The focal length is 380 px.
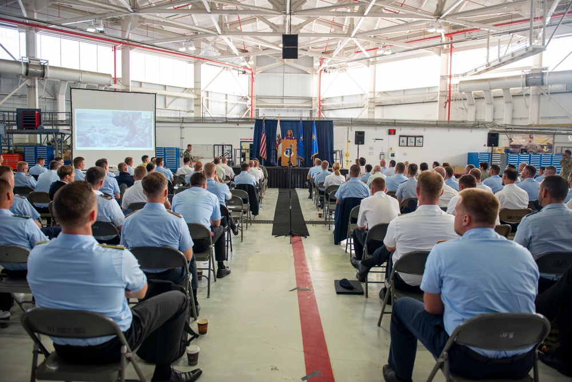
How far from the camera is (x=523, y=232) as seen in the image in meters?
3.01

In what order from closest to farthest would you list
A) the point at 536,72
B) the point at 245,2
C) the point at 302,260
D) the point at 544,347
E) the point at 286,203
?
the point at 544,347, the point at 302,260, the point at 286,203, the point at 536,72, the point at 245,2

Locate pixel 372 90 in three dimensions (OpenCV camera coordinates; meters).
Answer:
(5.41, -6.30, 23.59)

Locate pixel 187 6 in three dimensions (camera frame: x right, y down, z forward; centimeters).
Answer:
(-494, -931, 1902)

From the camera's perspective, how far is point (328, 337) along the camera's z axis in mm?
3127

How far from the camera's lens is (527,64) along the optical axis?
59.4ft

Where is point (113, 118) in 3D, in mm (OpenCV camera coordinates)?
(-5851, -2455, 12820)

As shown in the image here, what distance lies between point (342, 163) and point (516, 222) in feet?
42.6

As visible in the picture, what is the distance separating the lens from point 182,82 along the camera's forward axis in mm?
24469

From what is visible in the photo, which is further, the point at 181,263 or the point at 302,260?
the point at 302,260

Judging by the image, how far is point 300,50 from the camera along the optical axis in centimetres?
2253

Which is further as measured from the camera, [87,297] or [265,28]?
[265,28]

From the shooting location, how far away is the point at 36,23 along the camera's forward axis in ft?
52.5

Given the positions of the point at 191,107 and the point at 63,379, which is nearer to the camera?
the point at 63,379

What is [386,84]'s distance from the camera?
947 inches

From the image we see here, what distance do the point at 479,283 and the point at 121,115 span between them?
522 inches

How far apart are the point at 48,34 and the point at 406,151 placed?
1809 cm

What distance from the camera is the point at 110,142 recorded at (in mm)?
12750

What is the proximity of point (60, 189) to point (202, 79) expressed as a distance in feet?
80.8

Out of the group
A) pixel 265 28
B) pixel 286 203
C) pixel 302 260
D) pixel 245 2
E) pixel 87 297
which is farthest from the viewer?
pixel 265 28

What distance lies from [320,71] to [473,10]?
12532mm

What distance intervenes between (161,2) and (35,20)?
5080mm

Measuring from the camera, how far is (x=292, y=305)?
12.3 feet
